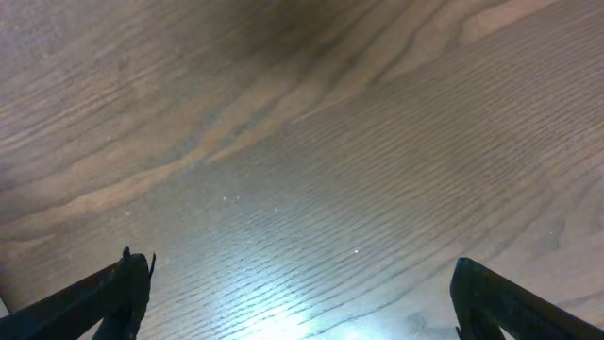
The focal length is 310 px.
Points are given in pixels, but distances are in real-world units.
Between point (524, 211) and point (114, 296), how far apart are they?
0.929 feet

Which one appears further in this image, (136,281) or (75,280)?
(75,280)

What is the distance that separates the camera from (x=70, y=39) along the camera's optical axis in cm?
24.2

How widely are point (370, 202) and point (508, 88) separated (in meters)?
0.141

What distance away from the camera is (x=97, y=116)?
0.804 feet

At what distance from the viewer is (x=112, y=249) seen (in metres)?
0.251

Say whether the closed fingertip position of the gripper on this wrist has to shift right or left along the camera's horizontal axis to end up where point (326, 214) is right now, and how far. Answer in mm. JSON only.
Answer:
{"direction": "right", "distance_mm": 22}

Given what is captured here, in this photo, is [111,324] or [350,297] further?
[350,297]

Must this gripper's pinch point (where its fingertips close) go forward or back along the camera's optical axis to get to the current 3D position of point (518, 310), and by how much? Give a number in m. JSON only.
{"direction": "back", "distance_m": 0.027}

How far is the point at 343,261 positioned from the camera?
0.249m

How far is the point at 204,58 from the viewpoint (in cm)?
24.1

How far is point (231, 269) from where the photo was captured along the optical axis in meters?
0.250

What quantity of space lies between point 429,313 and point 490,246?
0.073 metres

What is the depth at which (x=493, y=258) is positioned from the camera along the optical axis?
24.7 cm

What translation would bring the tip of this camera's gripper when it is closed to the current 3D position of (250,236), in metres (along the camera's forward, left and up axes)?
(0.154, 0.039, -0.020)

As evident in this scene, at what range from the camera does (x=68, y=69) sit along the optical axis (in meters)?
0.243

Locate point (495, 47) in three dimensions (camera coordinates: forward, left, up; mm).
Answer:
(238, -154, 95)

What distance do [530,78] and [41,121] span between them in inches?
15.46

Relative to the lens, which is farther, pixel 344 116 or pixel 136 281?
pixel 344 116

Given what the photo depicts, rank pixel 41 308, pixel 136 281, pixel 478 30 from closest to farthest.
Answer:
pixel 41 308 < pixel 136 281 < pixel 478 30

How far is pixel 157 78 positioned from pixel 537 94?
0.302 m

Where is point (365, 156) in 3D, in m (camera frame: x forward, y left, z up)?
(0.244, -0.053, 0.010)

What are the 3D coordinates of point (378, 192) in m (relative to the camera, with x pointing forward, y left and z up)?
(0.245, -0.064, -0.019)

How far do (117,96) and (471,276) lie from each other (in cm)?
26.5

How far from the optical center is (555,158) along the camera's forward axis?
24.2 centimetres

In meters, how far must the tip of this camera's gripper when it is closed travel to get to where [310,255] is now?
0.158

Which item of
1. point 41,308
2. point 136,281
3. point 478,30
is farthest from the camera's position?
point 478,30
